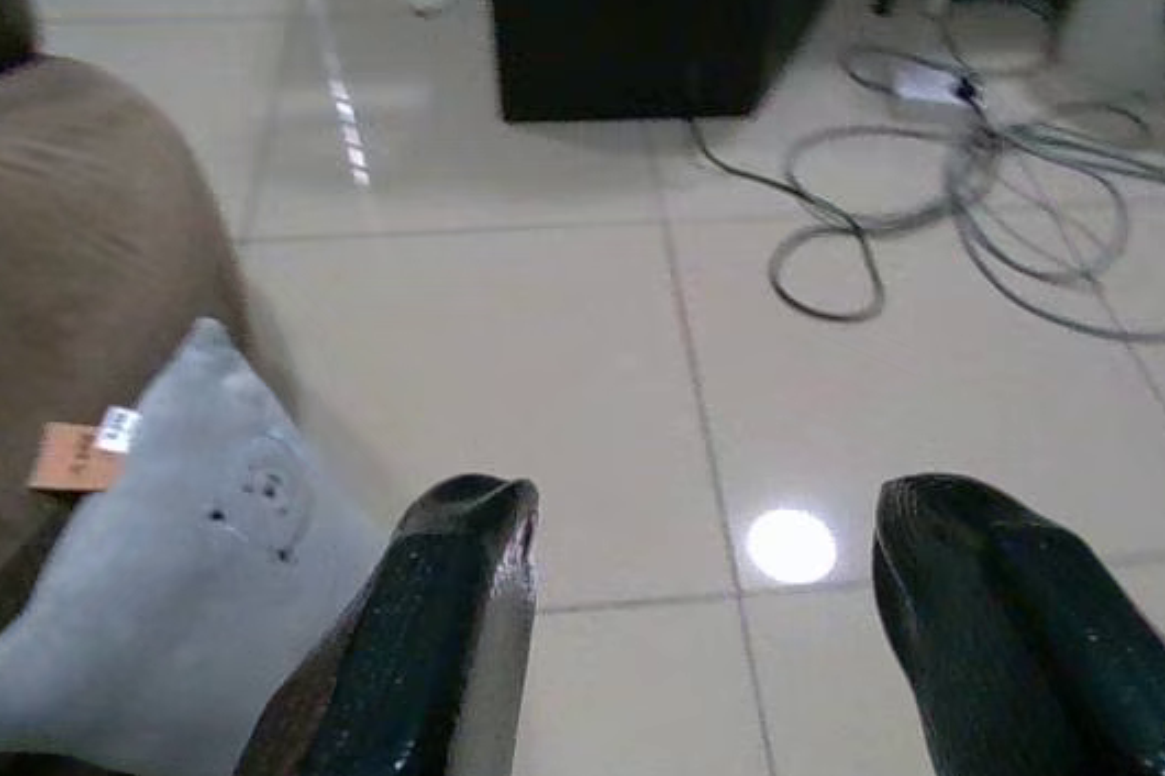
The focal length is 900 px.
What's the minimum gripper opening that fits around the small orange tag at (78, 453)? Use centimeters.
Maybe 4.9 cm.

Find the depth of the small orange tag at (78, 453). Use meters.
It's 0.544 m away.

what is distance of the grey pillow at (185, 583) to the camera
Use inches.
Maybe 20.7 in.

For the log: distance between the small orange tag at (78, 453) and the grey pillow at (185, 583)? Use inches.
It comes to 4.2 in.

